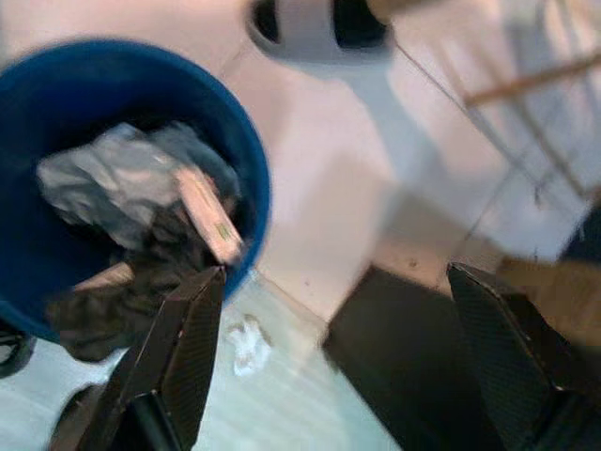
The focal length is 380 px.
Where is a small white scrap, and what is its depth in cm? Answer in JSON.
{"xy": [251, 343], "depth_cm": 64.5}
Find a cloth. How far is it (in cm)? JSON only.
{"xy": [97, 321], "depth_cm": 36.6}
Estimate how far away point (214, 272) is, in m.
0.112
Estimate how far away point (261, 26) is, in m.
0.649
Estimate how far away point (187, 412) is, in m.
0.075
